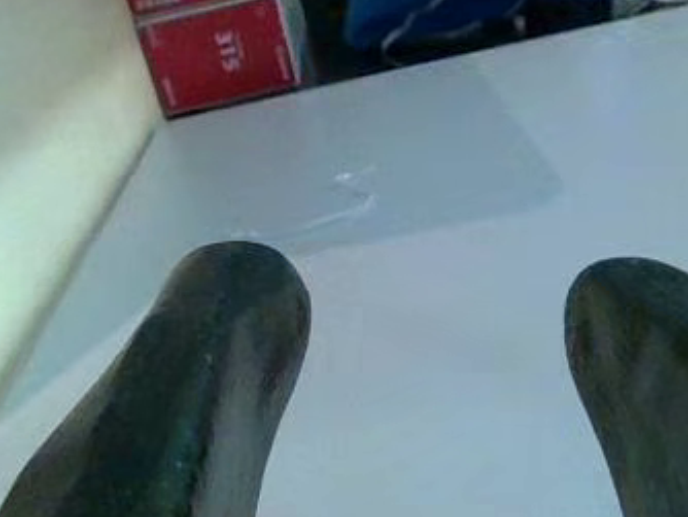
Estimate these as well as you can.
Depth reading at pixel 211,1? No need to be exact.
Estimated at 86 cm.

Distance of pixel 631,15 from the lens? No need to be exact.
93 cm, roughly.

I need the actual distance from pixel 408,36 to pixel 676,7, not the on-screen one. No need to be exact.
I'd say 30 cm.

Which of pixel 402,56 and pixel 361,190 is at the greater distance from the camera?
That's pixel 402,56.

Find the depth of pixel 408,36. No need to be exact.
Somewhere near 95 cm.

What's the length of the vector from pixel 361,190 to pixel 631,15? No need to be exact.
Somewhere around 52 cm.

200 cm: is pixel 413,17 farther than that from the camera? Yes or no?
no

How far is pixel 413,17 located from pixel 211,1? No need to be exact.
Estimated: 23 cm.

